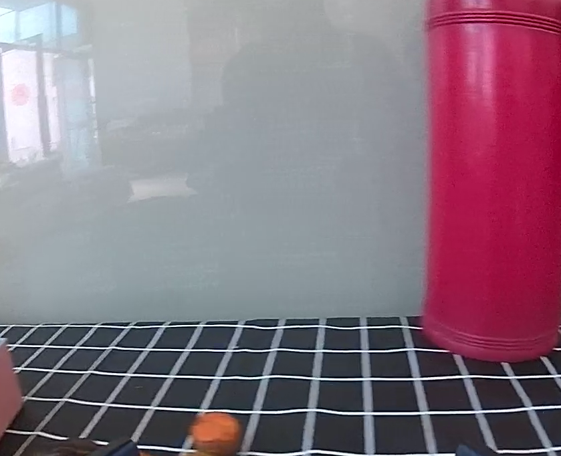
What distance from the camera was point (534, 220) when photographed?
0.355 m

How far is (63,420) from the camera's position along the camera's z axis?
1.060ft

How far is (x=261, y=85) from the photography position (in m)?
0.476

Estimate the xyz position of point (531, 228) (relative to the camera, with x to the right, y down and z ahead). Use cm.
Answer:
(19.5, -0.6, 35.7)

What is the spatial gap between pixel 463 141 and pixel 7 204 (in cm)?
48.9

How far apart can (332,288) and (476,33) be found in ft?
0.938

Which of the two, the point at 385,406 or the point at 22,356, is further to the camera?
the point at 22,356

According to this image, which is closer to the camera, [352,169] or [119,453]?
[119,453]

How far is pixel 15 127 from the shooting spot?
20.10 inches

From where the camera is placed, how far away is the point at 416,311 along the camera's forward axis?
49.6 centimetres

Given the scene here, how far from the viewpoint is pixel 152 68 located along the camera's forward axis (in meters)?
0.484

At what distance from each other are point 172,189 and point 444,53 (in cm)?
29.3

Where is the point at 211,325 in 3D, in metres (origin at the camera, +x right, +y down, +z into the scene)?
(-0.068, 0.095, 0.479)

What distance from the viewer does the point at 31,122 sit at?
50.7cm

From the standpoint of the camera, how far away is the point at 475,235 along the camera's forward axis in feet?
1.230

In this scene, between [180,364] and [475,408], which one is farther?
[180,364]

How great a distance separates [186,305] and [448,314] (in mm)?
274
